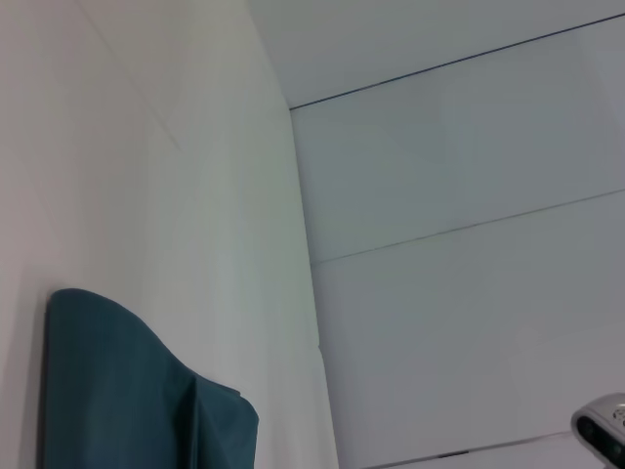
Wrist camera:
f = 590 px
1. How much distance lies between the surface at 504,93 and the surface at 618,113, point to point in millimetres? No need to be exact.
211 mm
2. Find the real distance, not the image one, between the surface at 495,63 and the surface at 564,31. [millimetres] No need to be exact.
149 mm
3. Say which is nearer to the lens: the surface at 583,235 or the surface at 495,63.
The surface at 583,235
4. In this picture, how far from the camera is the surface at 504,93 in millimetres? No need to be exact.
1201 mm
